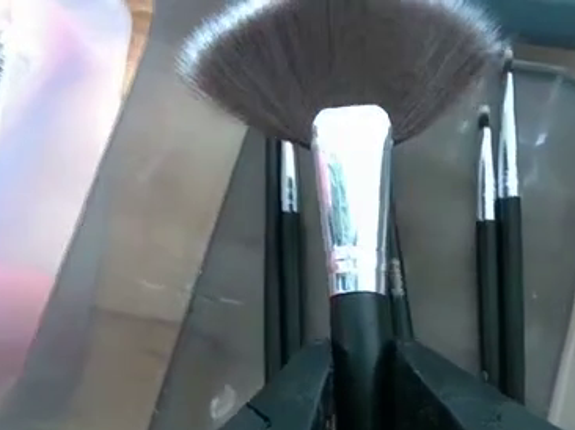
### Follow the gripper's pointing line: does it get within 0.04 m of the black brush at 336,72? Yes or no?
No.

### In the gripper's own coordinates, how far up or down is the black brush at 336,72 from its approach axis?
Up by 0.059 m.

